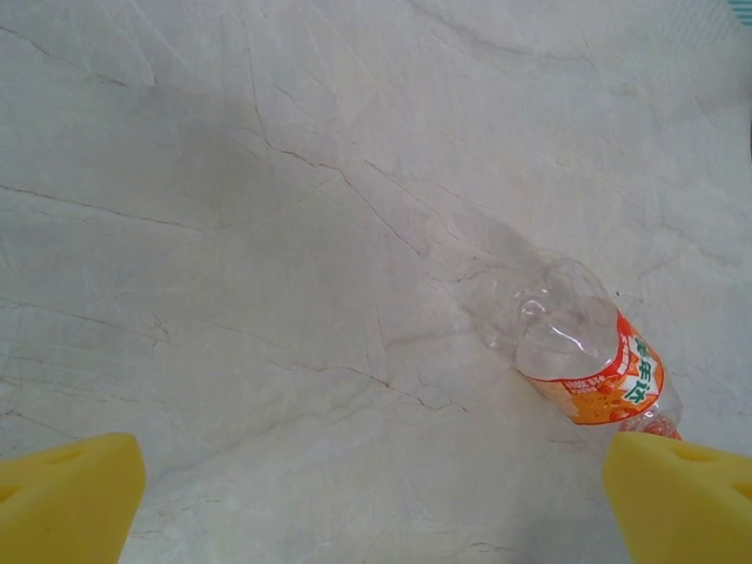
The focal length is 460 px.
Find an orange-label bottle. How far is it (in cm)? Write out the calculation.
Pixel: (625, 388)
Opposite edges: (564, 412), (651, 347)
Size in the image = √((651 - 564)² + (412 - 347)²) = 109 px
Real size ≈ 5.5 cm
Depth = focal length · real size / size in the image = 460 · 5.5 / 109 = 23.2 cm
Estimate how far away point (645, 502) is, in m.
0.081
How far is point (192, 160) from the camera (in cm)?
17.9
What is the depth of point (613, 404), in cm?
22.7
